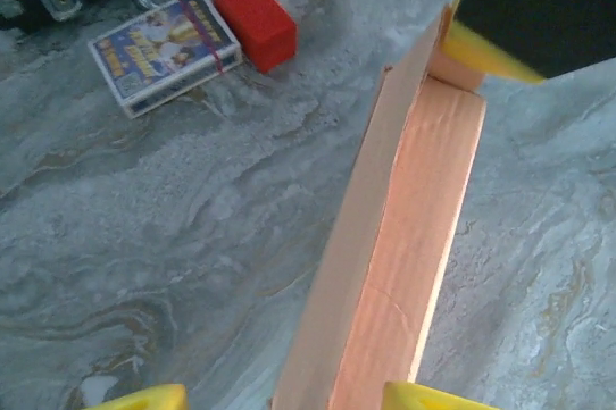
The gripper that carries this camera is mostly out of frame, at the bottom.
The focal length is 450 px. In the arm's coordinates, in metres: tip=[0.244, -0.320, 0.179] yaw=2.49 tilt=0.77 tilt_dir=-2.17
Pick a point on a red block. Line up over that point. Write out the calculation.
Red block: at (257, 18)
Going straight down, the gripper lands at: (298, 396)
Error right in the image ≈ -0.023 m
Error up in the image ≈ 0.230 m
Image right, in the arm's axes = (cos(yaw), sin(yaw)) = (cos(2.49), sin(2.49)) = (-0.795, 0.606)
Image up, in the arm's axes = (-sin(yaw), cos(yaw)) = (-0.606, -0.795)
Move = error right × image right + error up × image up = -0.023 × (-0.795, 0.606) + 0.230 × (-0.606, -0.795) = (-0.121, -0.197) m
New position = tip + move = (0.244, -0.320) + (-0.121, -0.197) = (0.123, -0.517) m
Length of the move = √((-0.121)² + (-0.197)²) = 0.231 m
Lined up before moving (within 0.02 m)? 0.231 ≥ 0.02, so no
